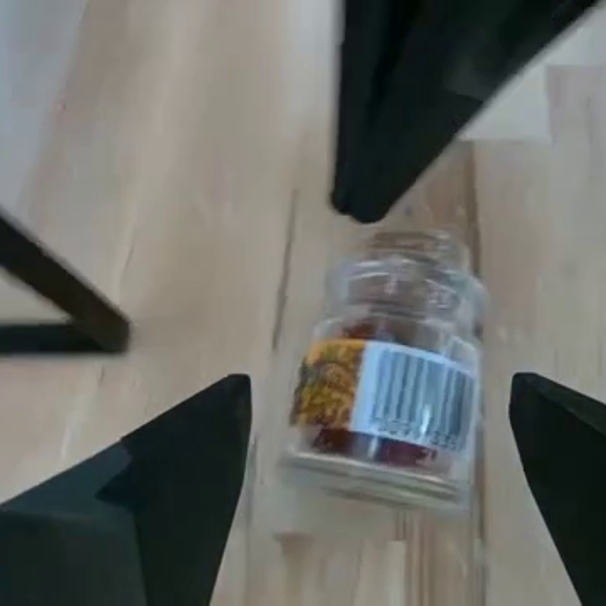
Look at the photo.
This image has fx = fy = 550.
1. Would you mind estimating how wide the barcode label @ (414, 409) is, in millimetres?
18mm
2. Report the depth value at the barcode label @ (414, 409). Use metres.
0.104m
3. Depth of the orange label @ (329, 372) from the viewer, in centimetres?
10.9cm
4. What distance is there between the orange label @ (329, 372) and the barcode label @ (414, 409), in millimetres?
18mm
